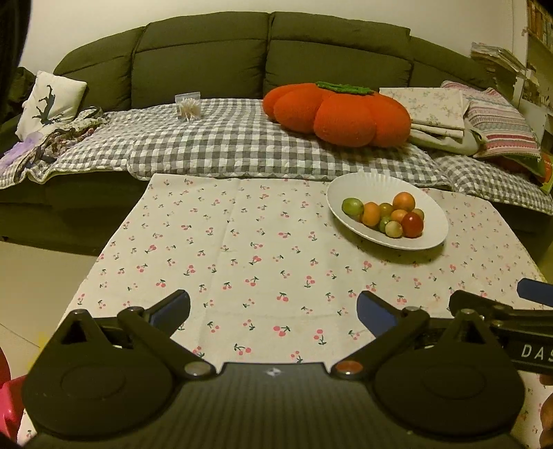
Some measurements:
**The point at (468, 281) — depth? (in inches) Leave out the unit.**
12.0

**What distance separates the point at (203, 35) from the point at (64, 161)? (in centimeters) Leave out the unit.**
72.6

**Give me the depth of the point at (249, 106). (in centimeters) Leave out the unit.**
77.4

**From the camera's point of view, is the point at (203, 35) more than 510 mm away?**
yes

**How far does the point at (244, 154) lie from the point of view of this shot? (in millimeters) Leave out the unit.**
495

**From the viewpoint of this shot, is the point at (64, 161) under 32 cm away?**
no

